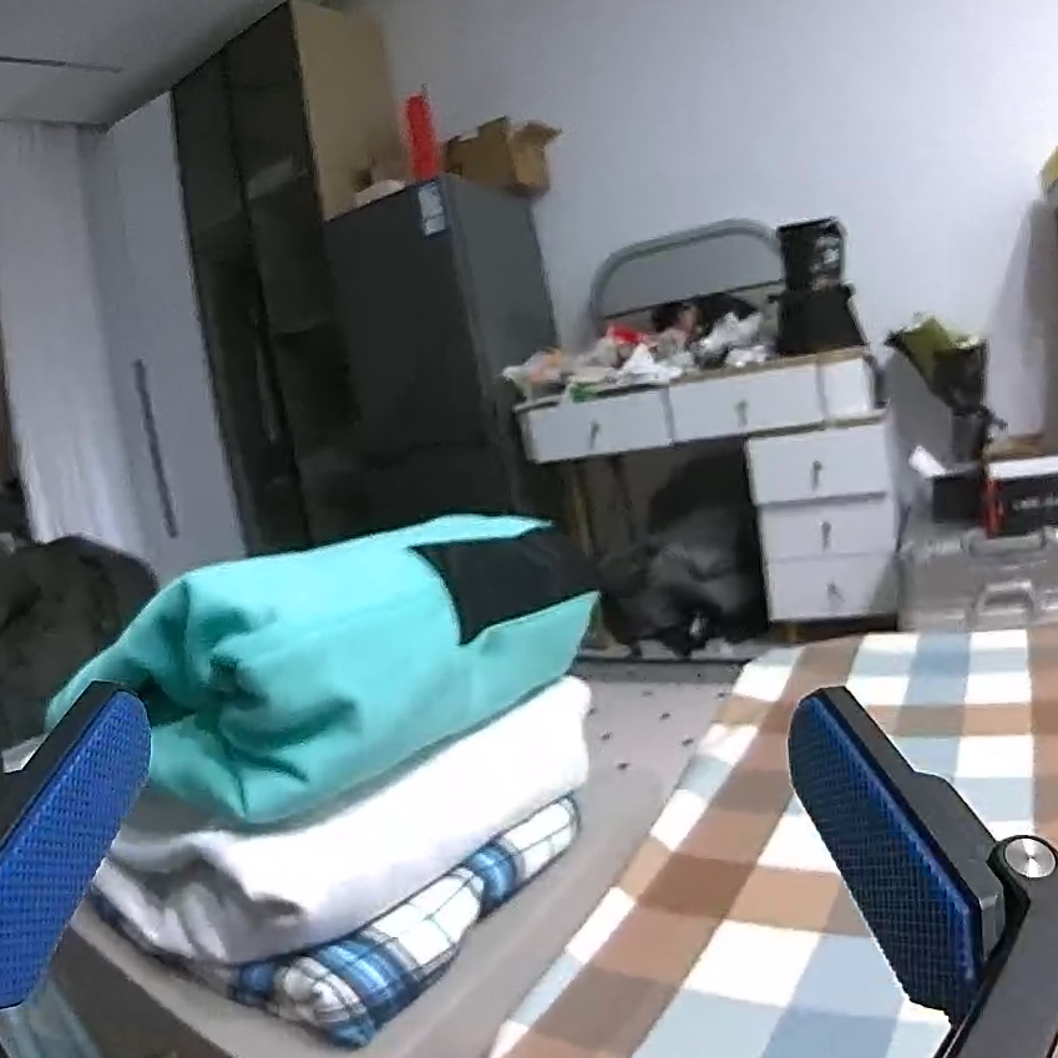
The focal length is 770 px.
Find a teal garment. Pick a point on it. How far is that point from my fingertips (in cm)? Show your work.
Where the fingertips would meet: pixel (473, 670), depth ~ 12.9 cm
Teal garment: pixel (294, 678), depth ~ 28.6 cm
Forward = object depth - fingertip depth = 28.6 - 12.9 = 15.7 cm
Right of the fingertips ~ -6.8 cm
Down from the fingertips ~ 4.9 cm
Straight-line distance = sqrt(forward**2 + right**2 + down**2) = sqrt(15.7**2 + (-6.8)**2 + 4.9**2) = 17.8 cm
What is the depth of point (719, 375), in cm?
162.0
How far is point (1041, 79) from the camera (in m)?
1.367
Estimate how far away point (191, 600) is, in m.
0.298
